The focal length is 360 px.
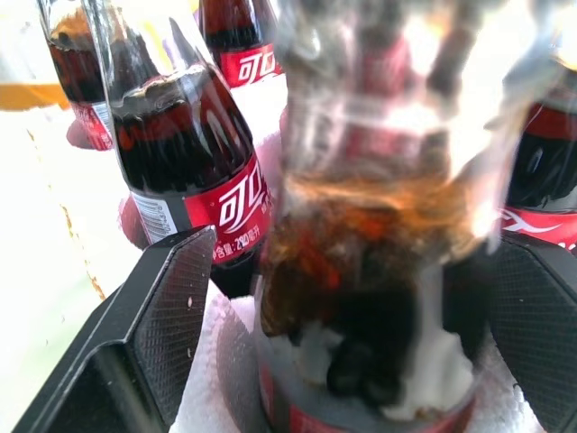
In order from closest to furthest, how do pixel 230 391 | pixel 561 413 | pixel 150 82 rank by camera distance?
pixel 561 413 → pixel 230 391 → pixel 150 82

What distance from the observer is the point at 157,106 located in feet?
0.368

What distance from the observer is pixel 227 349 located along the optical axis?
0.304ft

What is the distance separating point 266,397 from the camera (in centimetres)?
8.4

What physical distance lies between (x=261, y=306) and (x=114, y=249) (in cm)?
6.7

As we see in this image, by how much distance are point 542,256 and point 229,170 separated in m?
0.094

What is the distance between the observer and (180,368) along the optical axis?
0.235 feet

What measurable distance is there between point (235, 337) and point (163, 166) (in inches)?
2.36

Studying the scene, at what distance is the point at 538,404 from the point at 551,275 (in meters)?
0.025

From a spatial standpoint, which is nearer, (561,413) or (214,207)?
(561,413)

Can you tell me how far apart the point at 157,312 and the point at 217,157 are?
2.79 inches

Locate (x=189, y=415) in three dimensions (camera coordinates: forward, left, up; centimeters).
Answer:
(7.9, 2.1, -4.5)

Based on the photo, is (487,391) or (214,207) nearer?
(487,391)

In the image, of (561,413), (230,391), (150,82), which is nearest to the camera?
(561,413)

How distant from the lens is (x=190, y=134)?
117mm

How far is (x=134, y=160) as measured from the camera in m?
0.118

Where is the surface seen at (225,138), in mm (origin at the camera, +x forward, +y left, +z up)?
(124, 20, 27)

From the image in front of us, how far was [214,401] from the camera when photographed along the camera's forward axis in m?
0.080

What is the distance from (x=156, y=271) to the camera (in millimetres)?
68

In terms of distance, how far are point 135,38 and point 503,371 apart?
0.134m

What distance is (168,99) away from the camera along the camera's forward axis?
0.112 meters

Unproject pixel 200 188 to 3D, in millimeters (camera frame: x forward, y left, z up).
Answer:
(123, 29, 9)

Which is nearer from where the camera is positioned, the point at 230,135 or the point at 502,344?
the point at 502,344
